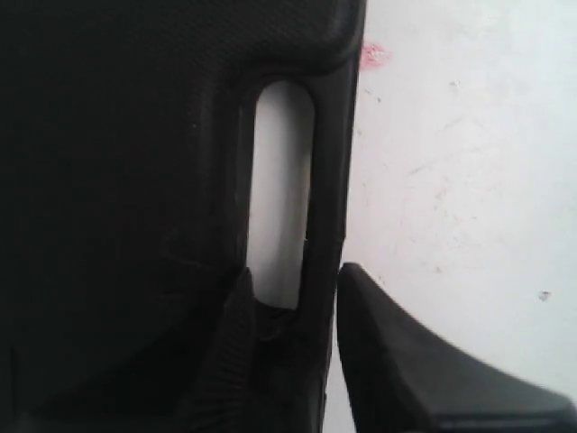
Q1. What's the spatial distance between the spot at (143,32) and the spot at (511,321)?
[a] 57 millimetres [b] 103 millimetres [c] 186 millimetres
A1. [c]

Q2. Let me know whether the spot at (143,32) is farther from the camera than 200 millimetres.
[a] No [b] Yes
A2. [a]

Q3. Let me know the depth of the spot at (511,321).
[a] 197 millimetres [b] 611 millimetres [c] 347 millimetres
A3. [a]

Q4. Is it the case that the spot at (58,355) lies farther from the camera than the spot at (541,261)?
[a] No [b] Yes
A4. [a]

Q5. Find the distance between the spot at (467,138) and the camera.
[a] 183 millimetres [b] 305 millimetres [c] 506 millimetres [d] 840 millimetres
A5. [a]

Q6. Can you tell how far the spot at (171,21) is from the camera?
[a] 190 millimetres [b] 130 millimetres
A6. [b]

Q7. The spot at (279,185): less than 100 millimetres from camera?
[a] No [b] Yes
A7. [a]

